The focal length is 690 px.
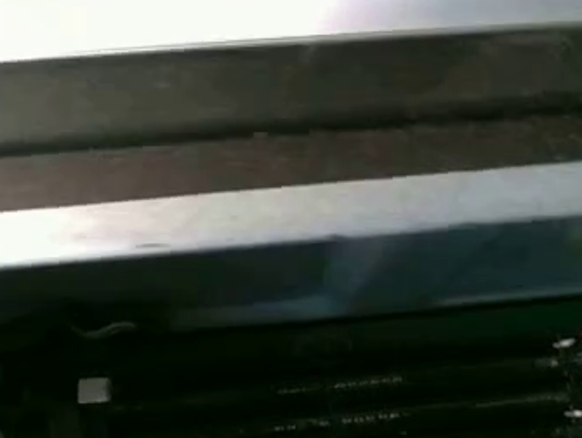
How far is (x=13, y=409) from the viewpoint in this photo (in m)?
0.200

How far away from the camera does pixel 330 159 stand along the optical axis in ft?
0.205

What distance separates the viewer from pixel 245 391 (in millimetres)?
201

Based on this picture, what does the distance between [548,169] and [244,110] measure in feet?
0.094

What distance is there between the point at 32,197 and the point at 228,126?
0.018 metres

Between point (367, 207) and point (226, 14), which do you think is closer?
point (367, 207)

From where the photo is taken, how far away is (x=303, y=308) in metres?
0.200

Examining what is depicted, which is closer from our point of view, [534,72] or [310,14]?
[534,72]

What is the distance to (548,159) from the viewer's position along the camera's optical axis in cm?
6.3

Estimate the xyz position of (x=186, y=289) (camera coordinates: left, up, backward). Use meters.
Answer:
(0.025, -0.017, -0.168)

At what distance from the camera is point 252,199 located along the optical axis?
0.202 ft

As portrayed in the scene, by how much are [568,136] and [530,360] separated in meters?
0.154

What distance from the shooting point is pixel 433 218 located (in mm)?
62

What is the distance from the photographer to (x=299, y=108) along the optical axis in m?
0.063

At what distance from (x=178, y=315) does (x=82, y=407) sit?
35 millimetres

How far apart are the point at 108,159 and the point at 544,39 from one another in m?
0.042

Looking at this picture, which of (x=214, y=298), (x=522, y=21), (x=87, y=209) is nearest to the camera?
(x=87, y=209)

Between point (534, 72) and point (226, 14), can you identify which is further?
point (226, 14)

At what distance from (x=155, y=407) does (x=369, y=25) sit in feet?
0.503

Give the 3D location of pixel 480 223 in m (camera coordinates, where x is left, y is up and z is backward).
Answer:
(-0.017, 0.000, -0.062)

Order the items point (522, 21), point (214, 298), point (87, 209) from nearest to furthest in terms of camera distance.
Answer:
point (87, 209)
point (214, 298)
point (522, 21)

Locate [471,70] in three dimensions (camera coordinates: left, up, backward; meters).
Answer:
(-0.017, 0.014, -0.063)

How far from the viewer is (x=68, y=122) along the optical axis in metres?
0.062
